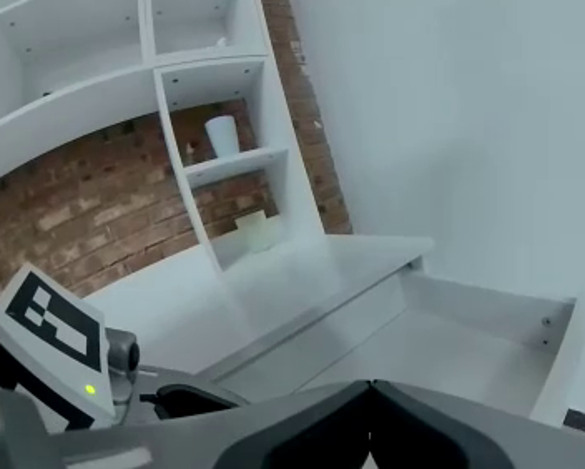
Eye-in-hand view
Behind the spot at [208, 78], at a greater camera distance, sits the spot at [173, 130], by 20.2 centimeters.
Looking through the camera, the drawer at [427, 348] is about 30.1 centimeters away.
The direct distance between the drawer at [427, 348] and the spot at [173, 130] works out to 95.9 centimeters.
Of the pair the spot at [162, 158] and the spot at [575, 98], the one farther out is the spot at [162, 158].
From the spot at [265, 80] to the spot at [208, 78] it is 14.8 centimeters.
Taking the spot at [501, 276] as the reference, the spot at [369, 62] is farther away by 19.1 centimeters.
